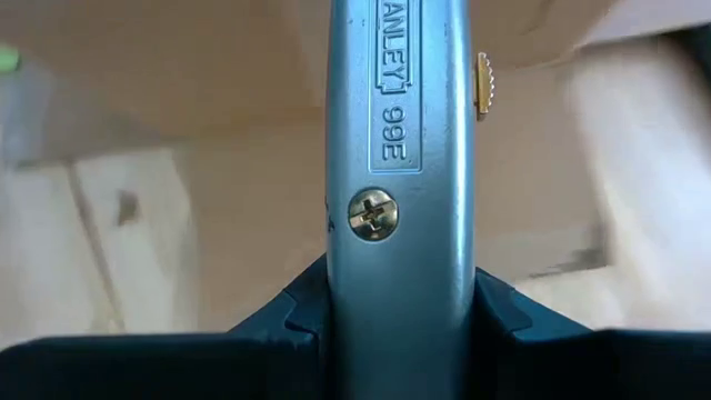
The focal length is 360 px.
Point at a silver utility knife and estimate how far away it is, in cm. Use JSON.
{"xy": [401, 85], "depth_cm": 7.0}
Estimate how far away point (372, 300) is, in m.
0.07
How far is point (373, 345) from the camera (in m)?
0.07
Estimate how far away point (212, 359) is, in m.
0.03
